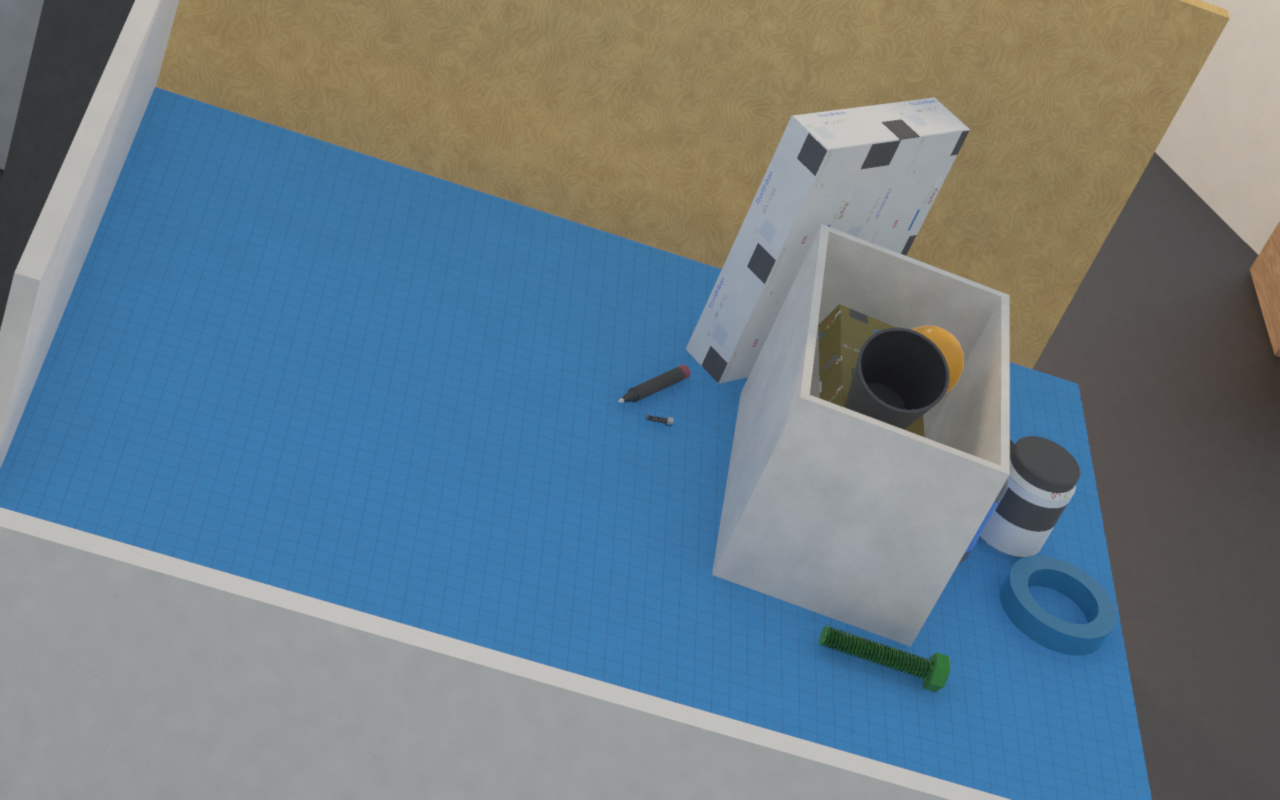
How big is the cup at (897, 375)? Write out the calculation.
True size ≈ 8.8 cm
Endpoints: (857, 361), (945, 393)
Size in the image = √((945 - 857)² + (393 - 361)²) = 94 px
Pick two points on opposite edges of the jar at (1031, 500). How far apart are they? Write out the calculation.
True size ≈ 12.1 cm
Endpoints: (1011, 555), (1054, 442)
Size in the image = √((1054 - 1011)² + (555 - 442)²) = 121 px
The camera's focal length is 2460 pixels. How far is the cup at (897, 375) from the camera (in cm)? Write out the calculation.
Depth = focal length × true size / size in the image = 2460 × 8.8 / 94 = 230.3 cm
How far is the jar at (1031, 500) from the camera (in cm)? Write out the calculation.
Depth = focal length × true size / size in the image = 2460 × 12.1 / 121 = 246.0 cm
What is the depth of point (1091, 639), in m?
2.370
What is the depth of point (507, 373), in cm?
241.5
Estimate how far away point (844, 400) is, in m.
2.312
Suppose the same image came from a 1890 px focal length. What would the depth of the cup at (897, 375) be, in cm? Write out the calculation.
Depth = focal length × true size / size in the image = 1890 × 8.8 / 94 = 176.9 cm
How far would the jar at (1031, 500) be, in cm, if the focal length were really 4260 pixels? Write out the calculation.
Depth = focal length × true size / size in the image = 4260 × 12.1 / 121 = 426.0 cm
